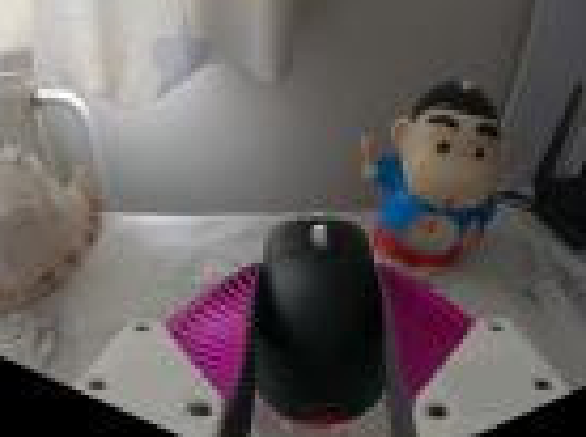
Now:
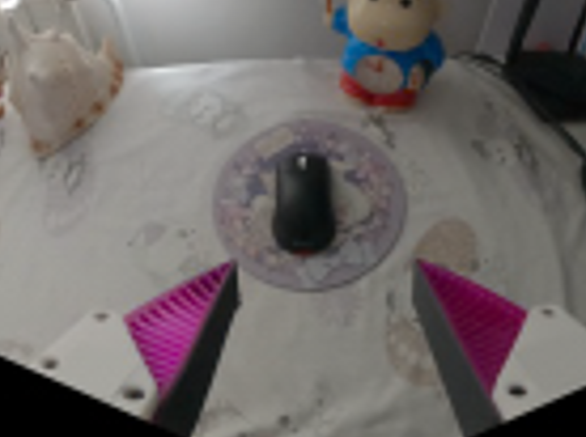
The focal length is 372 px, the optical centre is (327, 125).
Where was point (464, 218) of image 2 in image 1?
hidden
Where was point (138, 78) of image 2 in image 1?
[120, 225]
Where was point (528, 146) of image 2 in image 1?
[571, 280]
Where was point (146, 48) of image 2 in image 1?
[119, 181]
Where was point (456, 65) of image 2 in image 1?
hidden
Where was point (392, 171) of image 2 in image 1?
hidden
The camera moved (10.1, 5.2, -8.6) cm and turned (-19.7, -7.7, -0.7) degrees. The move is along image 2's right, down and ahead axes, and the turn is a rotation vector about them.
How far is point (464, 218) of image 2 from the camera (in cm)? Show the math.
In image 1: hidden, so can't triangulate
Depth: about 41.9 cm
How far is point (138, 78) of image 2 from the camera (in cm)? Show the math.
In image 1: (120, 225)
Lens distortion: too large to triangulate
Depth: about 55.4 cm
